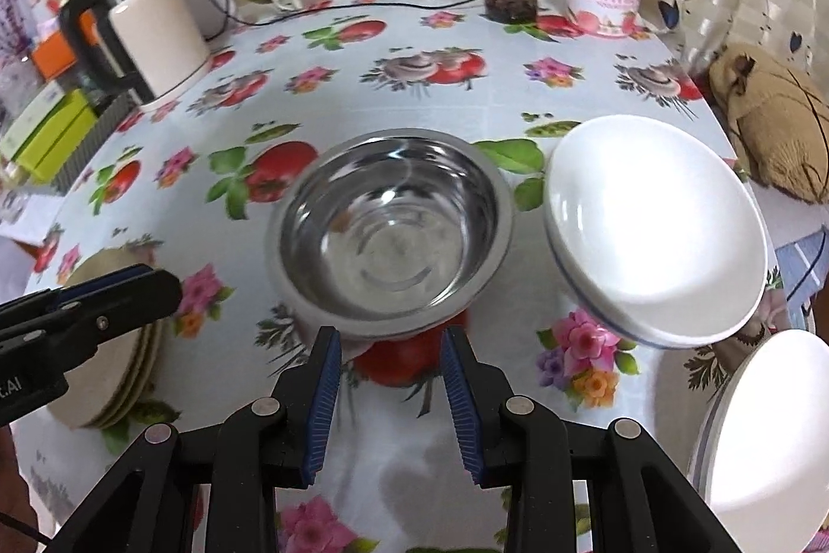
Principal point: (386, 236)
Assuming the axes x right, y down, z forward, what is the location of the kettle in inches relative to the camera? -12.8, -11.2, 14.2
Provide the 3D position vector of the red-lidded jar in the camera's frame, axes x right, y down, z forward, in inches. 5.5, -10.6, 12.8
